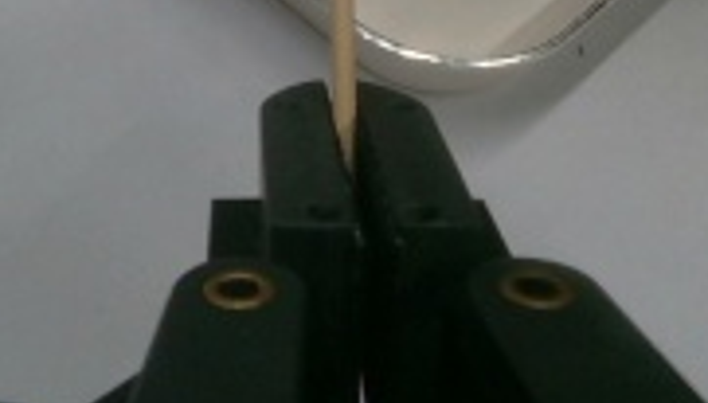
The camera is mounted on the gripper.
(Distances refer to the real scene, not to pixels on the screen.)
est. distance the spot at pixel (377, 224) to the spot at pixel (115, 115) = 9.6 centimeters.
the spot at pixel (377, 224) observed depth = 8.3 centimeters.
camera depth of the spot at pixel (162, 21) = 17.6 centimeters.
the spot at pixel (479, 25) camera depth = 18.8 centimeters.
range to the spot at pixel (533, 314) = 6.9 centimeters.
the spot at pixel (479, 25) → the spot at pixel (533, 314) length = 12.9 centimeters.
